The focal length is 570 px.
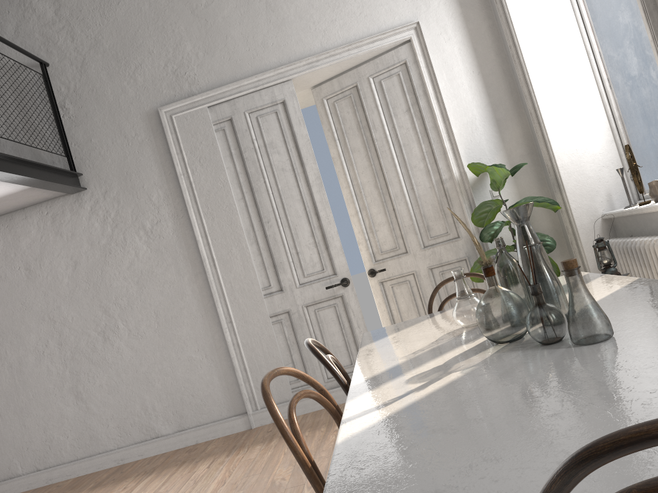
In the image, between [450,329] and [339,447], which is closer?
[339,447]

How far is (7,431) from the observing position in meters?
5.20

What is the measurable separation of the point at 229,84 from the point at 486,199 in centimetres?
242

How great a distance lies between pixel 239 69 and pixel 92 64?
4.44ft

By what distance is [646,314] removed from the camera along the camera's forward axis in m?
1.53

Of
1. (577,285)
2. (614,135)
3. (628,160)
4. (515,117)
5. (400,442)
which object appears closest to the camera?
(400,442)

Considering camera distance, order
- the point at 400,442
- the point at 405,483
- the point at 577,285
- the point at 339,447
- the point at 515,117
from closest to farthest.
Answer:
the point at 405,483
the point at 400,442
the point at 339,447
the point at 577,285
the point at 515,117

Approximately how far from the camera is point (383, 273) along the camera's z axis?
5.23 m

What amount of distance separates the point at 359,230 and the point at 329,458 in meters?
2.29

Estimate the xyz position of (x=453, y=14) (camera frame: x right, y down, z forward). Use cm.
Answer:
(106, -201, 482)

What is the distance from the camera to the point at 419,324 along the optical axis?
102 inches

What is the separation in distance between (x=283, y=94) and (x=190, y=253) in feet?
5.32

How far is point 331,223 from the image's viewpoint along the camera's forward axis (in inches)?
194

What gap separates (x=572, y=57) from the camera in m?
4.37

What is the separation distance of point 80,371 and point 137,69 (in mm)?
2756

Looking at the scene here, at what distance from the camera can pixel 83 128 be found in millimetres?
5129

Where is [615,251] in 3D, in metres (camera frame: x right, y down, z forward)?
(2.02, 0.00, 4.02)

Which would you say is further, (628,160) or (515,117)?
(515,117)

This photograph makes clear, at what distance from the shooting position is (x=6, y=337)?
520 cm

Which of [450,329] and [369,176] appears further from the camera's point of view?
[369,176]

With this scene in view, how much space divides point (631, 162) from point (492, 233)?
1037mm

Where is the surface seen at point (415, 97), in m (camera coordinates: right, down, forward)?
(0.75, -1.33, 4.92)

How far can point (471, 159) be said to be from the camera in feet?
15.8
